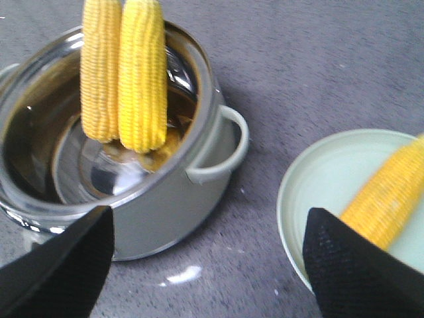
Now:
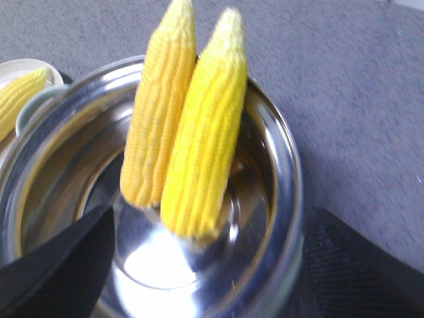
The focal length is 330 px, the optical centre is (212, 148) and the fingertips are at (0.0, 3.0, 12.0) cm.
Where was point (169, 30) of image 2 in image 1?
out of view
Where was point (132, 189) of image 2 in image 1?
[93, 123]
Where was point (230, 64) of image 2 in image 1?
[146, 4]
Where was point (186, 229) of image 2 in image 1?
[142, 141]
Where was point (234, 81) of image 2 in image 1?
[152, 16]
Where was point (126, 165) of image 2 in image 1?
[85, 105]
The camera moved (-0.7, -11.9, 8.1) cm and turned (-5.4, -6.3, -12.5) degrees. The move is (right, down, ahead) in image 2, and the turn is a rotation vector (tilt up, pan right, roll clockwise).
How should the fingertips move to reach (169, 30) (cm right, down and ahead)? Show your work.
Match in image 1: out of view, so can't triangulate
Depth ~ 25.1 cm
Right of the camera = (x - centre x) * depth / focal length = (169 - 212) * 25.1 / 330 = -3.3 cm
Down from the camera = (y - centre y) * depth / focal length = (30 - 148) * 25.1 / 330 = -9.0 cm
From the fingertips = (right, down, depth) - fingertips = (-3.3, -9.0, 25.1) - (0.0, 3.0, 12.0) = (-3.3, -12.0, 13.1) cm
Would the fingertips close on that exact spot? no
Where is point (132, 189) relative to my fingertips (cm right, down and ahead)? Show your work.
Match in image 1: (93, 123)
Lens distortion: small
Without the rotation = (93, 123) rotated by (5.4, 6.3, 12.5) degrees = (142, 72)
Disparity in y = 72 - 189 = -117 px
Pixels from centre = 72 - 148 = -76 px
Depth = (focal length * move down - pixels from centre * move ahead) / disparity = (330 * (-11.9) - (-76) * 8.1) / (-117) = (-3927 - (-615.6)) / (-117) = -3311.4 / (-117) = 28.3 cm
Right of the camera = (x - centre x) * depth / focal length = (132 - 212) * 28.3 / 330 = -6.9 cm
Down from the camera = (y - centre y) * depth / focal length = (189 - 148) * 28.3 / 330 = 3.5 cm
From the fingertips = (right, down, depth) - fingertips = (-6.9, 3.5, 28.3) - (0.0, 3.0, 12.0) = (-6.9, 0.5, 16.3) cm
Would the fingertips close on that exact spot? no
